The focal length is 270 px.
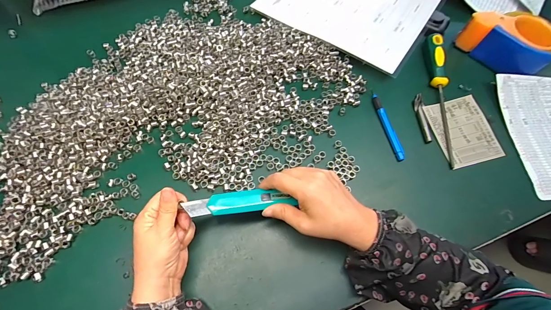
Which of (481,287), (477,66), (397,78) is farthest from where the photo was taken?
(477,66)

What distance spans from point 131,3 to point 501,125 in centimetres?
72.0

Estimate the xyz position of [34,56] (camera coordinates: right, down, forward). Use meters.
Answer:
(-0.485, -0.198, 0.550)

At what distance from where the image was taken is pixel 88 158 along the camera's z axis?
0.397 metres

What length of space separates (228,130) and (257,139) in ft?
0.154

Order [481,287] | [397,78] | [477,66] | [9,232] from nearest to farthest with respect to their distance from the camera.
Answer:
[481,287]
[9,232]
[397,78]
[477,66]

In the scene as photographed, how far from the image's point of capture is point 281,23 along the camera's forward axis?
0.514m

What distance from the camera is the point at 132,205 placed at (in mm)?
377

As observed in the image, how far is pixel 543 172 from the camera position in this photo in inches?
16.13

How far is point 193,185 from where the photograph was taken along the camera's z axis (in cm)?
38.7

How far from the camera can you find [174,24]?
1.697 ft

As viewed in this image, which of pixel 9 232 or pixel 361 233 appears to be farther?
pixel 9 232

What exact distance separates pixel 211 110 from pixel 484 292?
1.353 ft

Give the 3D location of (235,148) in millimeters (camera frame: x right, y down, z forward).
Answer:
(-60, -10, 408)

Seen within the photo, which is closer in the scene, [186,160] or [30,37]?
[186,160]

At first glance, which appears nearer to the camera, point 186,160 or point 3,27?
point 186,160

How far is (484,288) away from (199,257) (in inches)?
12.62

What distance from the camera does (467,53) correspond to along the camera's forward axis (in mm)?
510

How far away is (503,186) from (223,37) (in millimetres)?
506

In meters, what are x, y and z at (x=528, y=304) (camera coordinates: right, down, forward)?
(0.238, 0.141, 0.257)

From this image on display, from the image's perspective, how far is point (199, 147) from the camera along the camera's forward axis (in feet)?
1.310

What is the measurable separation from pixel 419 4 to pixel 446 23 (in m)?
0.063

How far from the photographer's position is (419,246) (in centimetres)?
29.4
